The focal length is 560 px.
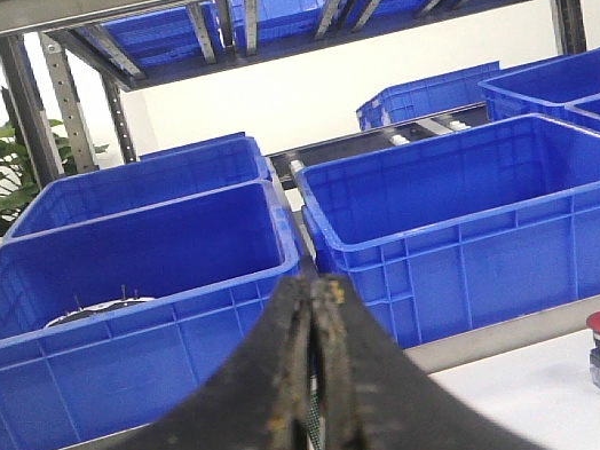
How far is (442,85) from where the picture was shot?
6.041 feet

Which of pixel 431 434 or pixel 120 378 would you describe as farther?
pixel 120 378

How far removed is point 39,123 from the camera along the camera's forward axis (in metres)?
1.220

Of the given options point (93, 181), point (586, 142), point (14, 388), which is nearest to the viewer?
point (14, 388)

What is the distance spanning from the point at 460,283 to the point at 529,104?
0.499m

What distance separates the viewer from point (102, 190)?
3.754 ft

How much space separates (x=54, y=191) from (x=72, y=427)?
23.26 inches

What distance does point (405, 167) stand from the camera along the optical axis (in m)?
0.914

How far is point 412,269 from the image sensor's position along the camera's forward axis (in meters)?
0.642

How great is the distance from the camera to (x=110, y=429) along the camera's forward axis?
2.147 ft

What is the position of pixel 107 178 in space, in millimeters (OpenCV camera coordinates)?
(-387, -95, 1141)

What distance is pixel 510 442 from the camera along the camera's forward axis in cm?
6.3

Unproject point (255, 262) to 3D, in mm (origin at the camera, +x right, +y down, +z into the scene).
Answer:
(-72, 62, 933)

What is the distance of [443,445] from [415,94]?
73.71 inches

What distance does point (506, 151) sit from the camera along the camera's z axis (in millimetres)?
930

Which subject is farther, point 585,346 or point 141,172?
point 141,172

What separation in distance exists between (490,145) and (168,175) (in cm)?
62.9

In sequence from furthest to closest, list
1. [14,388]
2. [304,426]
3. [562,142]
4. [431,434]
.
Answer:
1. [562,142]
2. [14,388]
3. [304,426]
4. [431,434]

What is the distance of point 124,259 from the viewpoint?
2.950 ft

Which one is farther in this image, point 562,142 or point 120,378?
point 562,142

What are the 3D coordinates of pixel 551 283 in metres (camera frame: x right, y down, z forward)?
(0.297, 0.069, 0.673)

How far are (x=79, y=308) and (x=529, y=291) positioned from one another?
0.661 m

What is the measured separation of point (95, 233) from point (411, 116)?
1241 millimetres
